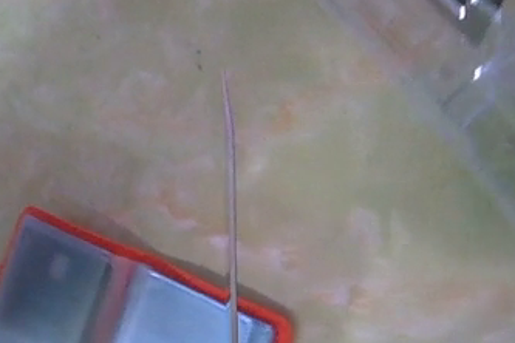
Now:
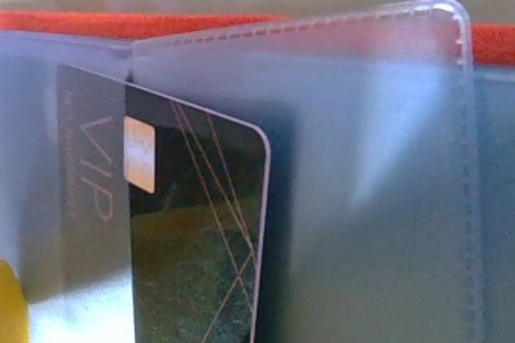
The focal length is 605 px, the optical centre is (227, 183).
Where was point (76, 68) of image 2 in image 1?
[71, 250]
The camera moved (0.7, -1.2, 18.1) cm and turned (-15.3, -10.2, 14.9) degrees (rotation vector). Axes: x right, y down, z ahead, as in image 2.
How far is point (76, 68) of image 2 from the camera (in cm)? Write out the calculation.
In image 1: (71, 250)
Lens distortion: small
Corrected for the turn = (71, 250) rotated by (15.3, 10.2, -14.9) degrees = (182, 112)
Parallax in x = 182 − 76 = 106 px
Pixels from centre = 182 − 227 = -45 px
Depth = (focal length × move right − pixels from centre × move ahead) ÷ parallax = (605 × 0.7 − (-45) × 18.1) ÷ 106 = (423.5 − (-814.5)) ÷ 106 = 1238 ÷ 106 = 11.7 cm
